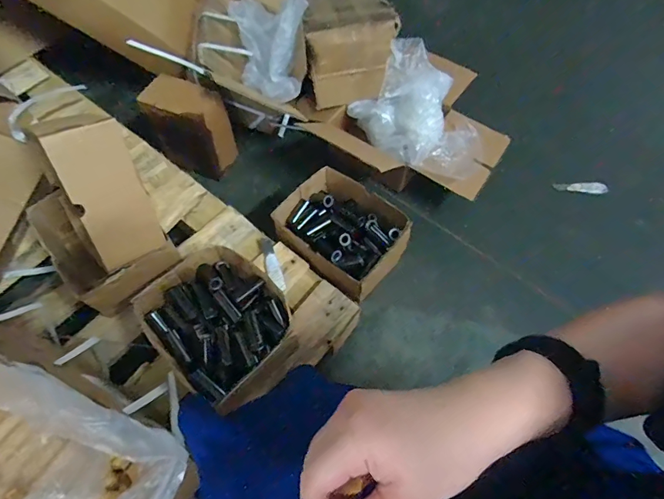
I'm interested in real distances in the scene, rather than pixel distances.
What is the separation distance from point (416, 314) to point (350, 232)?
0.736 ft

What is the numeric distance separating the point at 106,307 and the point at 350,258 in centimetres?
38.5

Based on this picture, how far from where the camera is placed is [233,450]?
473 mm

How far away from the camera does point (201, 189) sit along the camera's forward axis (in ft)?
2.462

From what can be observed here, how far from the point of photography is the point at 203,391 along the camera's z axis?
1.665 feet

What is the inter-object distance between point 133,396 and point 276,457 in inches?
9.54

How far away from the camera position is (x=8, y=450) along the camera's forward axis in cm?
49.9

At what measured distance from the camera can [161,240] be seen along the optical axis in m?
0.597

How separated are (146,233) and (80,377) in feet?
0.675

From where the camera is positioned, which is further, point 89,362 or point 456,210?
point 456,210

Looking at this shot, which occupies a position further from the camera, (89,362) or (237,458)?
(89,362)

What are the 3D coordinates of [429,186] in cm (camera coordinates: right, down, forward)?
(20.7, -13.4, 83.3)

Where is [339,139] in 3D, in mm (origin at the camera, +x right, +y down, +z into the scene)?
(16, -247, 883)

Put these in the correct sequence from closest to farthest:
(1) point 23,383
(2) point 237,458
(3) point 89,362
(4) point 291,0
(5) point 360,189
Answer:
(1) point 23,383, (2) point 237,458, (3) point 89,362, (5) point 360,189, (4) point 291,0

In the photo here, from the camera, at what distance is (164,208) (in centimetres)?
73.6

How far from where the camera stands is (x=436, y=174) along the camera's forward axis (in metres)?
0.805

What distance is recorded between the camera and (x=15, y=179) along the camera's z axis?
0.598 meters

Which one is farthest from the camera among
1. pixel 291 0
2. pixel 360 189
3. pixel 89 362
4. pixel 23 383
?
pixel 291 0

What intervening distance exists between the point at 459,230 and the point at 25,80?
3.275 ft

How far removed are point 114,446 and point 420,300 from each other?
23.15 inches

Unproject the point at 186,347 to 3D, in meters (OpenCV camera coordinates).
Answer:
(-0.200, 0.134, 0.542)

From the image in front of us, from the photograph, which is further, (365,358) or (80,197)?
(365,358)

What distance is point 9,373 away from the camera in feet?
1.234
